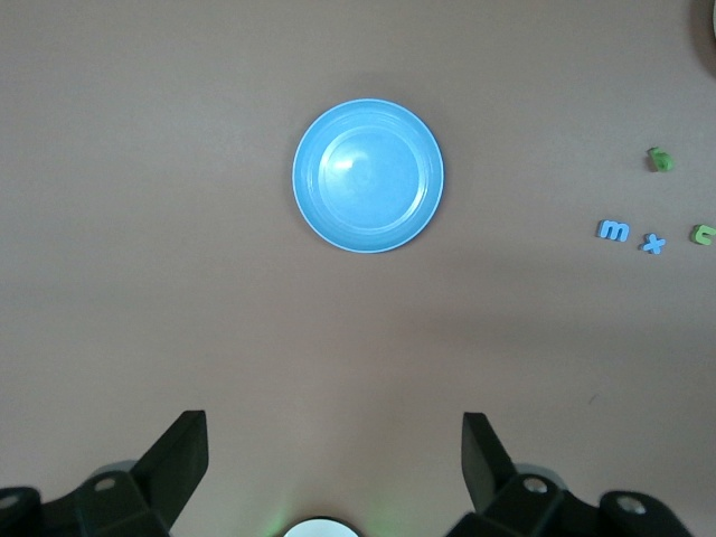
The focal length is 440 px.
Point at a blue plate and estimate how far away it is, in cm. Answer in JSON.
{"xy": [368, 176], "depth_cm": 58.8}
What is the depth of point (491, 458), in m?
0.12
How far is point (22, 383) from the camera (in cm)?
67.0
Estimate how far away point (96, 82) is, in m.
0.58
